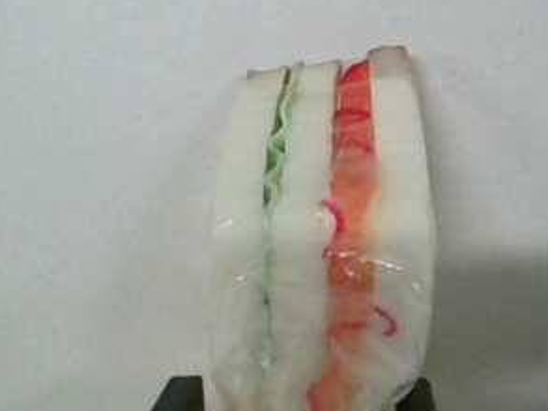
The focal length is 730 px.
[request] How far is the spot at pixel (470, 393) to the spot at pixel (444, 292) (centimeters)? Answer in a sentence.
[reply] A straight line from the spot at pixel (470, 393) to the spot at pixel (444, 292) would be 3 centimetres long.
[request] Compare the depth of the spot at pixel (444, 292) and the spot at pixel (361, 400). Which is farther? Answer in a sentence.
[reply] Of the spot at pixel (444, 292) and the spot at pixel (361, 400), the more distant from the viewpoint is the spot at pixel (444, 292).
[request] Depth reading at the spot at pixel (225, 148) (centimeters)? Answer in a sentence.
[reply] The spot at pixel (225, 148) has a depth from the camera of 18 centimetres.
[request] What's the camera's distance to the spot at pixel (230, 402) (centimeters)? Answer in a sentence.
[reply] Measured from the camera, the spot at pixel (230, 402) is 14 centimetres away.
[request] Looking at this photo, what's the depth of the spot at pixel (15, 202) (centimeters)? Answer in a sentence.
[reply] The distance between the camera and the spot at pixel (15, 202) comes out to 22 centimetres.
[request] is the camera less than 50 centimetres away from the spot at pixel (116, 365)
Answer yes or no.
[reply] yes
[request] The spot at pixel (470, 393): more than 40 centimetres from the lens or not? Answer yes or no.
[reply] no
